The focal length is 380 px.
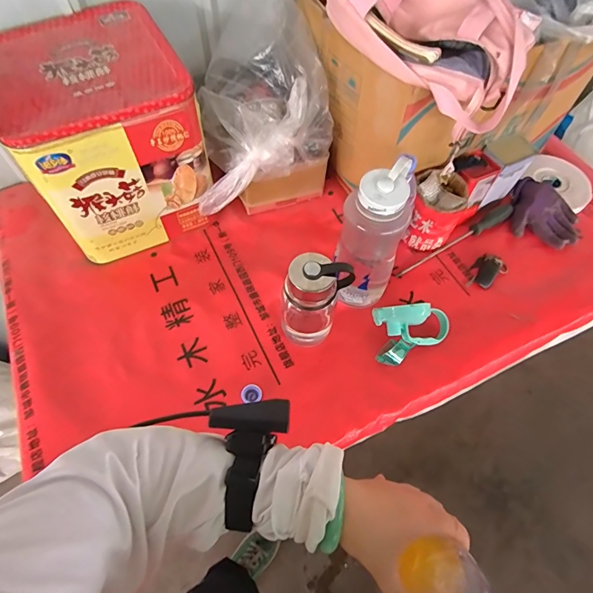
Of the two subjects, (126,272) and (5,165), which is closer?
(126,272)

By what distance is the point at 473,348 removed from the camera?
0.64 m

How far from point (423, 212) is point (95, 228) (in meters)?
0.58

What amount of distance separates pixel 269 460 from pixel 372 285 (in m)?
0.39

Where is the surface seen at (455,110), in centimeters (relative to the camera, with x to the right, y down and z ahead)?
(22.8, -26.5, 54.8)

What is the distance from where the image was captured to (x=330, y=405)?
59.1 cm

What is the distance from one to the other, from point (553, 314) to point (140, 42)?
0.83 meters

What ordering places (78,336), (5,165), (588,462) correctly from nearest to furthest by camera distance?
1. (78,336)
2. (5,165)
3. (588,462)

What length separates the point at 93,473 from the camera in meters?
0.27

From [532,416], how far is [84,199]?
1.58 meters

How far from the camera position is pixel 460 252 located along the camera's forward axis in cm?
76.0

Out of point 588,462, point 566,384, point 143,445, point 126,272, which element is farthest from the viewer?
point 566,384

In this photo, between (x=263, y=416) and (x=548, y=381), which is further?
(x=548, y=381)

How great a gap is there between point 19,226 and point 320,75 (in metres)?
0.67

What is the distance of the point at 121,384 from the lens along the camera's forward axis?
0.62 meters

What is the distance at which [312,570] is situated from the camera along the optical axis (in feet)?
3.77

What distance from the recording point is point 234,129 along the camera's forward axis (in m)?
0.64

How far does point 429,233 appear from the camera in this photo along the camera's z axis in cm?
70.8

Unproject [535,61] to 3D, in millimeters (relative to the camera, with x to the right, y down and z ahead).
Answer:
(359, -352, 578)

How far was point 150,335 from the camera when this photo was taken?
65.5cm

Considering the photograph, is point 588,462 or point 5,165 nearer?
point 5,165

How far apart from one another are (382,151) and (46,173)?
0.53 metres

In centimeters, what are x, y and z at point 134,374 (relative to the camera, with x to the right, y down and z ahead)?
(-27.0, 13.1, 62.3)
